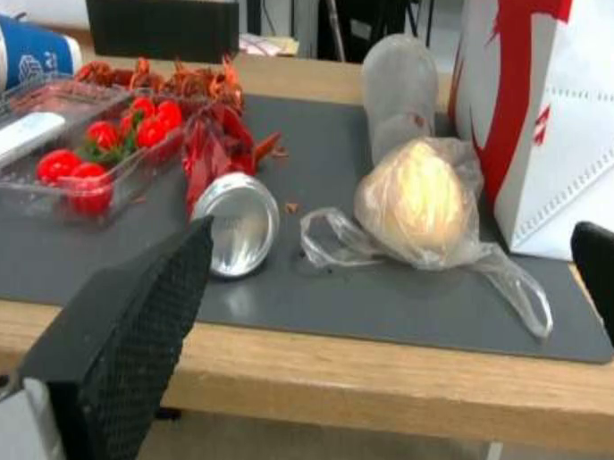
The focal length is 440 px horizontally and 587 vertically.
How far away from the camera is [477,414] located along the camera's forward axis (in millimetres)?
218

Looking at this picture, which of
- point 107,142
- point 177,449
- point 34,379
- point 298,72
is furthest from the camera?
point 177,449

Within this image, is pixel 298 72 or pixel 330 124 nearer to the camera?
pixel 330 124

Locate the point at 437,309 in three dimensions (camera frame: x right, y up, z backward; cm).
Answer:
(8.4, -3.8, -27.0)

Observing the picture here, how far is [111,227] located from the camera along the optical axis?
34.6cm

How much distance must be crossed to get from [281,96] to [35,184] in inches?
13.45

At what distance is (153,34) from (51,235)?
501 mm

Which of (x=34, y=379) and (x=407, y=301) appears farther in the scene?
(x=407, y=301)

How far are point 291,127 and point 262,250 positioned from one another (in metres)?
0.261

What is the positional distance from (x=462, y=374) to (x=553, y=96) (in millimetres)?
154

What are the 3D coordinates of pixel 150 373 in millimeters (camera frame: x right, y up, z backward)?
(-31, -21, -91)

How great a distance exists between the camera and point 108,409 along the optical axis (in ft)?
0.250

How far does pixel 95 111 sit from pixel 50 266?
0.639 feet

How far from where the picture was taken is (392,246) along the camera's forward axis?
294 millimetres

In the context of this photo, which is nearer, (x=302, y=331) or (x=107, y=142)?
(x=302, y=331)

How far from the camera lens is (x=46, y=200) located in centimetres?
35.6

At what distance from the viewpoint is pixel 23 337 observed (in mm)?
260

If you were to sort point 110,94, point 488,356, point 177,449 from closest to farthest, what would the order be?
point 488,356 → point 110,94 → point 177,449

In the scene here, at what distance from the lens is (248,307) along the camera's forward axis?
275mm

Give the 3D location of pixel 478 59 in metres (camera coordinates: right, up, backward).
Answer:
(0.156, 0.116, -0.375)

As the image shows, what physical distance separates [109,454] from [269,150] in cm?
36.1

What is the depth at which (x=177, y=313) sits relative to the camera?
101 mm

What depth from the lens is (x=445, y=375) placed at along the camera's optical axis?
23.0cm
